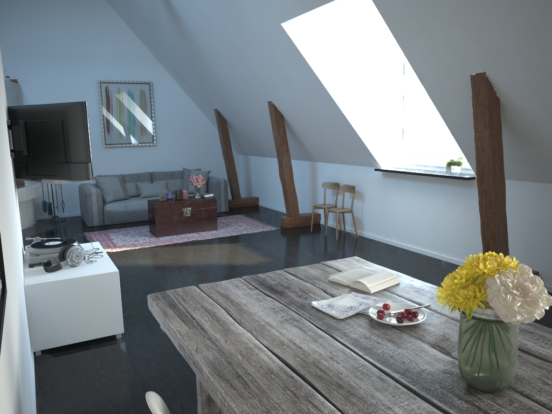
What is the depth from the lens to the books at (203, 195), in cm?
729.7
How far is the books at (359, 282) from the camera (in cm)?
217.4
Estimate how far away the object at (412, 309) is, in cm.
177.3
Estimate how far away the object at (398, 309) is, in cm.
174.5
